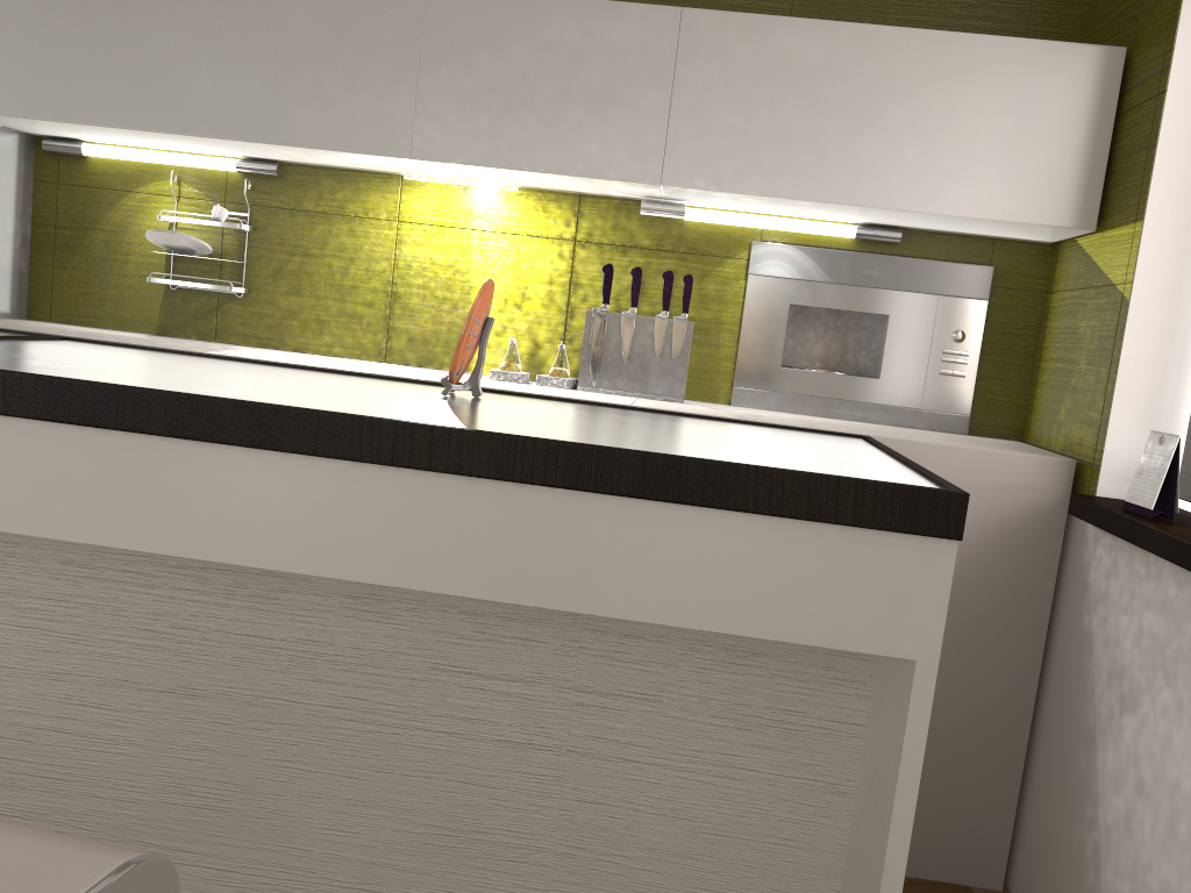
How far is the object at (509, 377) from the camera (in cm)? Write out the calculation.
Endpoints: (489, 374), (529, 378)
Actual span ≈ 11.3 cm
Apparent span = √((529 − 489)² + (378 − 374)²) = 40 px
Focal length ≈ 1030 px
Distance = focal length × actual span / apparent span = 1030 × 11.3 / 40 = 291.0 cm
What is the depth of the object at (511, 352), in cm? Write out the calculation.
Endpoints: (512, 336), (512, 372)
Actual span ≈ 9.9 cm
Apparent span = 372 − 336 = 36 px
Distance = focal length × actual span / apparent span = 1030 × 9.9 / 36 = 283.2 cm
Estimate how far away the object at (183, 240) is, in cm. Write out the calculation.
Endpoints: (145, 235), (212, 250)
Actual span ≈ 19.7 cm
Apparent span = √((212 − 145)² + (250 − 235)²) = 69 px
Distance = focal length × actual span / apparent span = 1030 × 19.7 / 69 = 294.1 cm
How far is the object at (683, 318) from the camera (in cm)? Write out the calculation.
Endpoints: (686, 274), (676, 358)
Actual span ≈ 22.8 cm
Apparent span = √((686 − 676)² + (358 − 274)²) = 85 px
Distance = focal length × actual span / apparent span = 1030 × 22.8 / 85 = 276.3 cm
